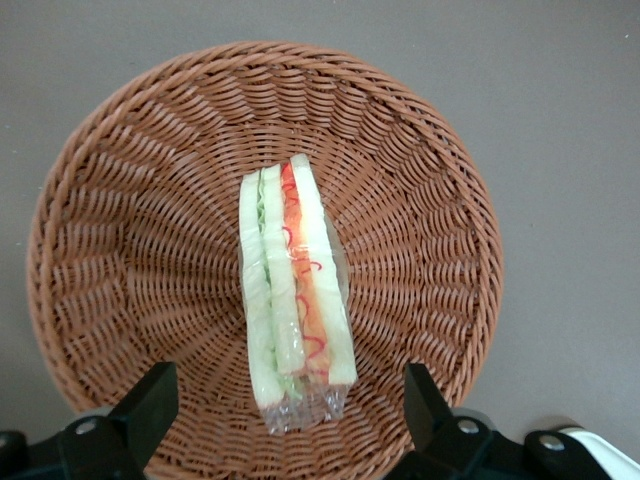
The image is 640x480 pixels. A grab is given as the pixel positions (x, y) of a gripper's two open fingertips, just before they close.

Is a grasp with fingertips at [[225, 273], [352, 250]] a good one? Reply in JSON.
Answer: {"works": true}

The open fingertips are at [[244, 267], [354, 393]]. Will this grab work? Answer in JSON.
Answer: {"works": false, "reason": "slips"}

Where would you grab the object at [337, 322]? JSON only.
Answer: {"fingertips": [[220, 361], [380, 302]]}

